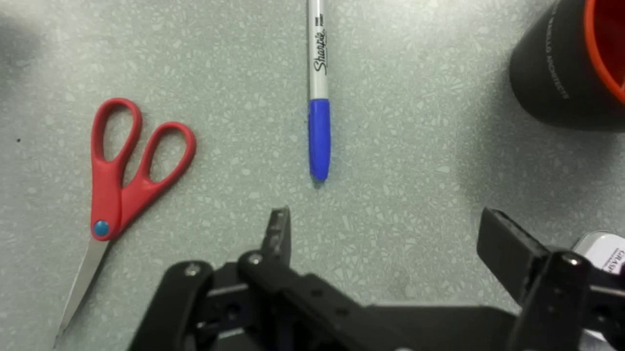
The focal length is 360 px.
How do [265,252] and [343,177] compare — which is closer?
[265,252]

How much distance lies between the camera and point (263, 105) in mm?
241

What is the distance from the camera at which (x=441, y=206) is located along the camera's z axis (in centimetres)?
23.5

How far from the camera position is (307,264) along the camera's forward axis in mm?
242

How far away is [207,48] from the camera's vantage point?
0.24 m

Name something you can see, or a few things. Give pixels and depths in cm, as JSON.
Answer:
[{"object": "marker", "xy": [320, 134], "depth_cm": 22.7}, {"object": "red-handled scissors", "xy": [107, 195], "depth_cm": 24.0}, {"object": "small white case", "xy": [603, 251], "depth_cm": 21.6}]

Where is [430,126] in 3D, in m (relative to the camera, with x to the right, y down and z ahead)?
(0.076, -0.033, 0.234)

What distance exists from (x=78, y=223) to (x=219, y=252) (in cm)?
10.3

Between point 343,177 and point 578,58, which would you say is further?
point 343,177

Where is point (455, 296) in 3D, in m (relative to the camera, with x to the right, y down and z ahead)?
(0.093, 0.079, 0.236)

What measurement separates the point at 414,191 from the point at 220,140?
0.441 feet

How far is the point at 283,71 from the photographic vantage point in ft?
0.79

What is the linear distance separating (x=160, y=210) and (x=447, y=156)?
19.7 centimetres

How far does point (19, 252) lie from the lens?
255 millimetres

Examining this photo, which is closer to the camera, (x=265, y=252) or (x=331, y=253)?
(x=265, y=252)

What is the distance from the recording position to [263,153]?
242 mm

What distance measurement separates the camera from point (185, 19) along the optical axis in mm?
243

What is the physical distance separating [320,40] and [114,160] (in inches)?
6.27
